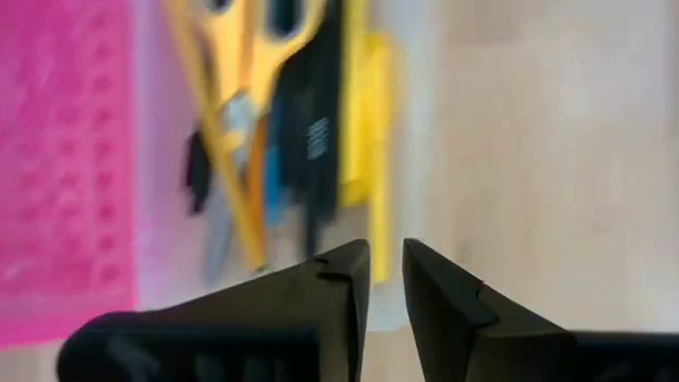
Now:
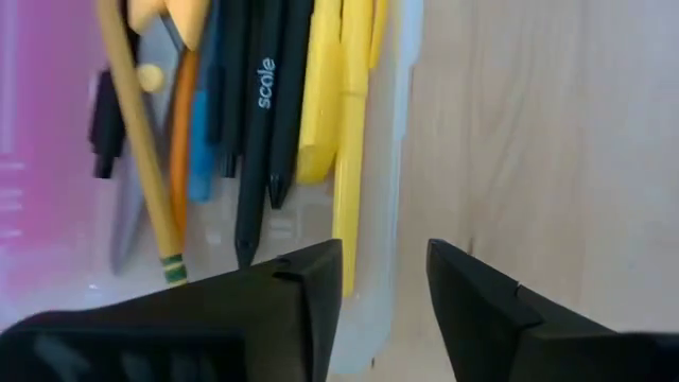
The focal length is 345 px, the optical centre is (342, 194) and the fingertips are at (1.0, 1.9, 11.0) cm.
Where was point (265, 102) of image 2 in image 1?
[319, 152]
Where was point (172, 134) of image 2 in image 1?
[251, 177]
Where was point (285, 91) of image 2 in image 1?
[333, 143]
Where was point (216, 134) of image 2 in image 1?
[285, 176]
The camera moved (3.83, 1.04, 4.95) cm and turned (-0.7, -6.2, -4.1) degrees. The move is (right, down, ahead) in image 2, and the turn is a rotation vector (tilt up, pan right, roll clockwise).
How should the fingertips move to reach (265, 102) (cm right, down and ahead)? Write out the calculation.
In image 1: (319, 152)
Lens distortion: small
With the camera's turn undone = (319, 152) rotated by (0.7, 6.2, 4.1) degrees = (360, 148)
Parallax in x = 360 - 265 = 95 px
Pixels from centre = 360 - 342 = 18 px
Depth = (focal length * move right - pixels from centre * move ahead) / parallax = (345 * 3.83 - 18 * 4.95) / 95 = (1321.35 - 89.1) / 95 = 1232.25 / 95 = 13.0 cm
Right of the camera = (x - centre x) * depth / focal length = (265 - 342) * 13.0 / 345 = -2.9 cm
Down from the camera = (y - centre y) * depth / focal length = (102 - 194) * 13.0 / 345 = -3.5 cm
From the fingertips = (right, down, depth) - fingertips = (-2.9, -3.5, 13.0) - (1.0, 1.9, 11.0) = (-3.9, -5.4, 2.0) cm
Would the fingertips close on that exact spot? no
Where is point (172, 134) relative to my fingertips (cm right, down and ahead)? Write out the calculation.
In image 1: (251, 177)
Lens distortion: small
With the camera's turn undone = (251, 177) rotated by (0.7, 6.2, 4.1) degrees = (291, 168)
Parallax in x = 291 - 172 = 119 px
Pixels from centre = 291 - 342 = -51 px
Depth = (focal length * move right - pixels from centre * move ahead) / parallax = (345 * 3.83 - (-51) * 4.95) / 119 = (1321.35 - (-252.45)) / 119 = 1573.8 / 119 = 13.2 cm
Right of the camera = (x - centre x) * depth / focal length = (172 - 342) * 13.2 / 345 = -6.5 cm
Down from the camera = (y - centre y) * depth / focal length = (134 - 194) * 13.2 / 345 = -2.3 cm
From the fingertips = (right, down, depth) - fingertips = (-6.5, -2.3, 13.2) - (1.0, 1.9, 11.0) = (-7.5, -4.2, 2.2) cm
Would the fingertips close on that exact spot? no
